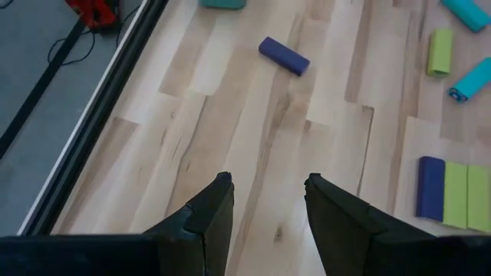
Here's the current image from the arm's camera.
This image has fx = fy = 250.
**If you number the objects in this photo along a horizontal line so that the yellow-green block at column 478, row 173 gets a smaller number than the purple block at column 273, row 49, do you start counting from the right or left?**
right

**On a slide of this picture viewed from its printed side, which way from the yellow-green block at column 478, row 173 is the purple block at column 273, row 49, left or right?**
left

